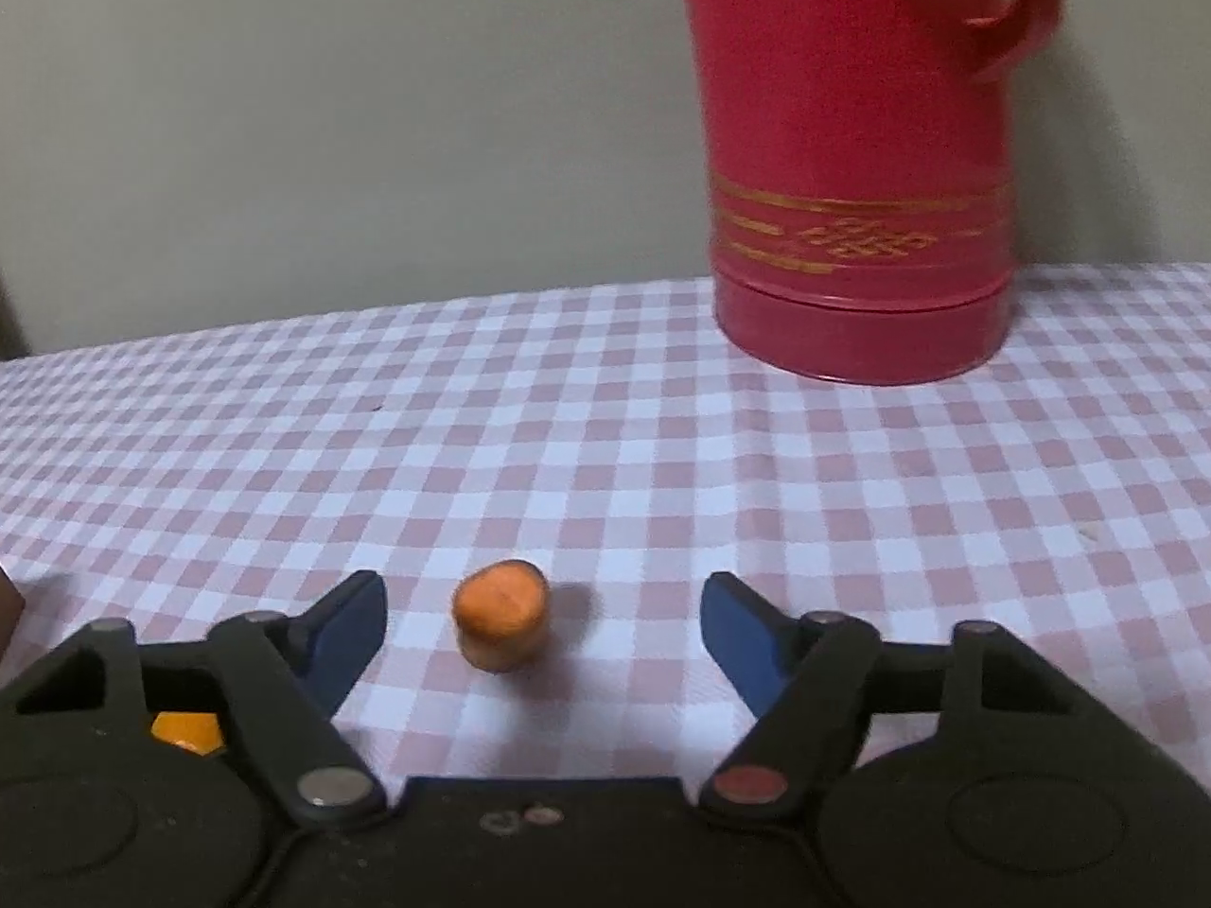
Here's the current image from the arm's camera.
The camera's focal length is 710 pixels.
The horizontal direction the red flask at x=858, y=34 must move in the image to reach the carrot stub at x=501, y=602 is left.
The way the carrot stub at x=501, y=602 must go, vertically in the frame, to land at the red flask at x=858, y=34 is up.
